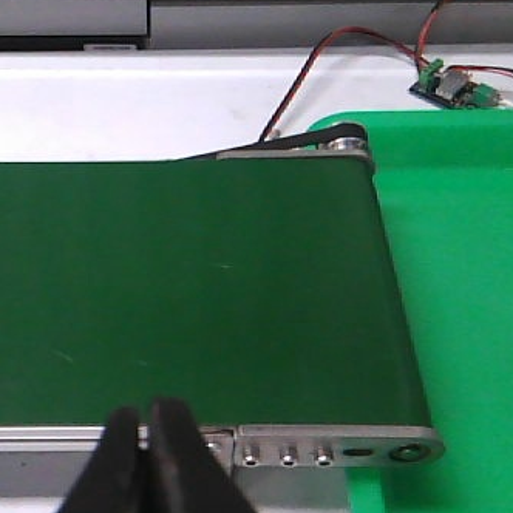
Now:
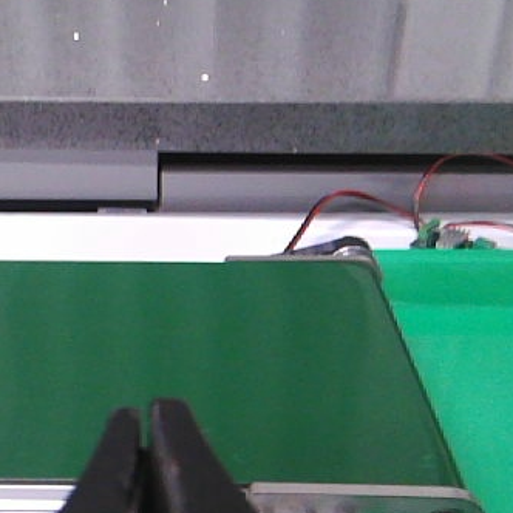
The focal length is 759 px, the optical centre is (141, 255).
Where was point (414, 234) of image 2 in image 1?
[416, 75]
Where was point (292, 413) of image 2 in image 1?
[279, 342]
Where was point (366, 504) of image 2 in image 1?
[341, 440]
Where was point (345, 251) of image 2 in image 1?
[340, 142]
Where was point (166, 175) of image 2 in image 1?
[156, 9]
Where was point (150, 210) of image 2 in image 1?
[140, 48]
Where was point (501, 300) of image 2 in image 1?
[493, 162]
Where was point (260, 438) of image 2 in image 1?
[248, 371]
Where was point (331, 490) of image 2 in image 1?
[311, 432]
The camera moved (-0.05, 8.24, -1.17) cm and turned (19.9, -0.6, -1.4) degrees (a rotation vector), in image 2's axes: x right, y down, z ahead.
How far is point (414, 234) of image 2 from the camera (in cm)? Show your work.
In image 1: (416, 75)
Lens distortion: small
Corrected for the turn = (416, 75) rotated by (-19.9, 0.6, 1.4) degrees = (421, 349)
Shift in y = 349 - 234 = 115 px
Pixels from centre = 349 - 255 = 94 px
Depth = (focal length · move down - pixels from centre · move ahead) / shift = (759 · 8.24 - 94 · (-1.17)) / 115 = (6254.16 - (-109.98)) / 115 = 6364.14 / 115 = 55.3 cm
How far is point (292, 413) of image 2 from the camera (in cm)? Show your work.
In image 1: (279, 342)
Lens distortion: small
Corrected for the turn = (279, 342) rotated by (-19.9, 0.6, 1.4) degrees = (297, 637)
Shift in y = 637 - 413 = 224 px
Pixels from centre = 637 - 255 = 382 px
Depth = (focal length · move down - pixels from centre · move ahead) / shift = (759 · 8.24 - 382 · (-1.17)) / 224 = (6254.16 - (-446.94)) / 224 = 6701.1 / 224 = 29.9 cm
